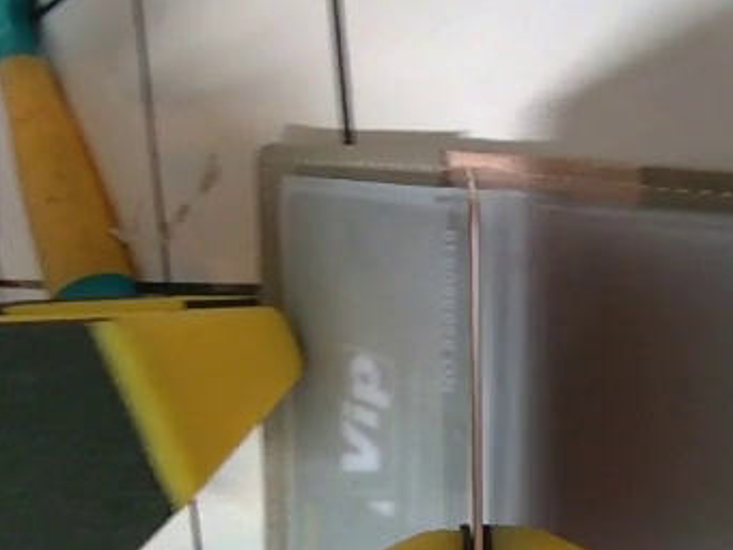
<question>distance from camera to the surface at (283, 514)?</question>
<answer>19.6 centimetres</answer>
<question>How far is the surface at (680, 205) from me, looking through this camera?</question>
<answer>10.8 centimetres</answer>
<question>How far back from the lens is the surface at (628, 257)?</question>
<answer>11.4 centimetres</answer>
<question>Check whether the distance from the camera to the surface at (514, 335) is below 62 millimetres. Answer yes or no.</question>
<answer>No</answer>
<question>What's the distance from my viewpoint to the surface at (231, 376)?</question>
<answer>16.5 centimetres</answer>
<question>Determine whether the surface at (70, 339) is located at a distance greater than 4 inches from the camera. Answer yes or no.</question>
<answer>Yes</answer>
